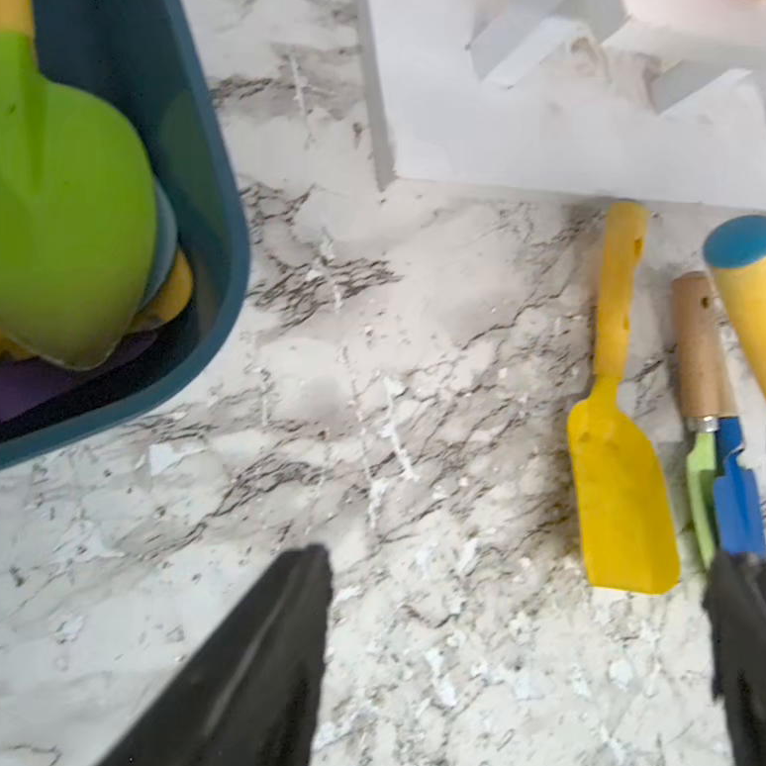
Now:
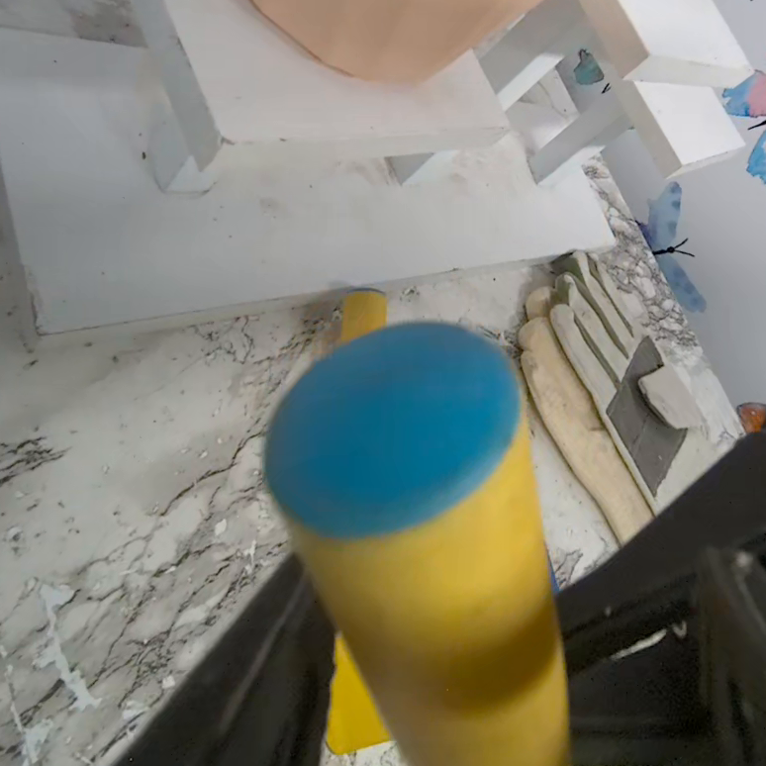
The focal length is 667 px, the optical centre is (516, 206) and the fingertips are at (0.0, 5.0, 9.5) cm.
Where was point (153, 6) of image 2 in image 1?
out of view
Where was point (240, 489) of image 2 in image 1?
[518, 347]
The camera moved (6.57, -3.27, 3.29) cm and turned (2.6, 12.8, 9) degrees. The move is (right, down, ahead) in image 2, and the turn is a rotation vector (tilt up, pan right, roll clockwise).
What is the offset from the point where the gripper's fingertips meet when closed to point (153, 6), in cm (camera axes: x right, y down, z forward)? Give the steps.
In image 1: out of view, so can't triangulate
Depth by eye ≈ 20.8 cm
Right of the camera ≈ -11.3 cm
Down from the camera ≈ -5.9 cm
Offset = (right, down, depth) - fingertips = (-11.3, -5.9, 20.8) - (0.0, 5.0, 9.5) = (-11.3, -10.9, 11.3) cm
Between the fingers? no
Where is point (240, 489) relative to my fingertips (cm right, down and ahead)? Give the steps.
In image 1: (518, 347)
Lens distortion: small
Without the rotation = (518, 347) rotated by (-2.6, -12.8, -9) degrees = (392, 392)
Shift in x = 392 - 240 = 152 px
Pixels from centre = 392 - 516 = -124 px
Depth = (focal length × move right - pixels from centre × move ahead) / shift = (667 × 6.57 - (-124) × 3.29) / 152 = (4382.19 - (-407.96)) / 152 = 4790.15 / 152 = 31.5 cm
Right of the camera ≈ -13.0 cm
Down from the camera ≈ 12.5 cm
Offset = (right, down, depth) - fingertips = (-13.0, 12.5, 31.5) - (0.0, 5.0, 9.5) = (-13.0, 7.5, 22.0) cm
Between the fingers? no
